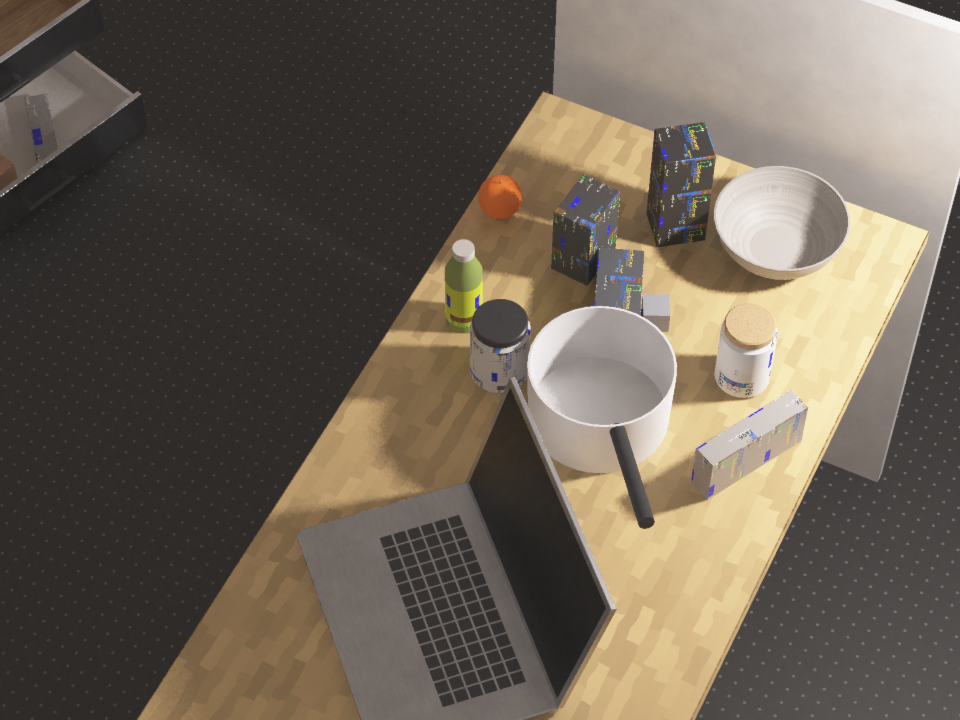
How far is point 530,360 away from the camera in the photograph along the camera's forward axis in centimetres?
308.1

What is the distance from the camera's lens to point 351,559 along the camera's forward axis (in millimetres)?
3006

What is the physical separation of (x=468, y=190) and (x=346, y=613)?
157.3 cm

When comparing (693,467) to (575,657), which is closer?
(575,657)

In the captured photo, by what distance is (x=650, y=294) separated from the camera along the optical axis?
3234 mm

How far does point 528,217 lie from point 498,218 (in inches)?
1.88

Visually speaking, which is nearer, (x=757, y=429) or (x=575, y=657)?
(x=575, y=657)

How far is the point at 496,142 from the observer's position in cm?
445.4

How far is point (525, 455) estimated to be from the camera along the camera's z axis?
289.7 cm

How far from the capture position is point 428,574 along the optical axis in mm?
2993

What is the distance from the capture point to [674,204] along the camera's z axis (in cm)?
325.9

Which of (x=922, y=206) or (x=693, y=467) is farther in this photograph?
(x=922, y=206)

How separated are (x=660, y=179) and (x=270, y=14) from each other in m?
1.641

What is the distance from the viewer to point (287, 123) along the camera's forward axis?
4.481m

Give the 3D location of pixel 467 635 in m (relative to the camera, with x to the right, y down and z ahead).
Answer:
(-0.016, 0.353, 2.938)

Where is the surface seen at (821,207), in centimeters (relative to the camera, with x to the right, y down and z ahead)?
(49.7, -22.2, 333.0)

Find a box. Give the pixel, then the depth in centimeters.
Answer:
[749,444], 303.3 centimeters

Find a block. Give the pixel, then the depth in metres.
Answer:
[656,310], 3.218 metres

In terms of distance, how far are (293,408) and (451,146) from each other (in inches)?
26.77
